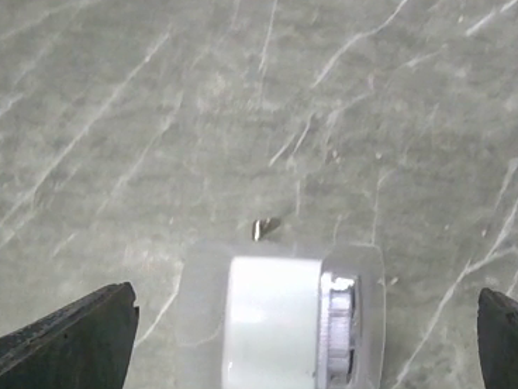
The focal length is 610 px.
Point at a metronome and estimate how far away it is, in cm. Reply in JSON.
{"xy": [282, 330], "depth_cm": 15.5}
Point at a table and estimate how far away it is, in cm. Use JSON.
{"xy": [85, 100], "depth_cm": 36.1}
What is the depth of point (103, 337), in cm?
12.9
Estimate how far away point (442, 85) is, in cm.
37.8
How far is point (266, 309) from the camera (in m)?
0.156
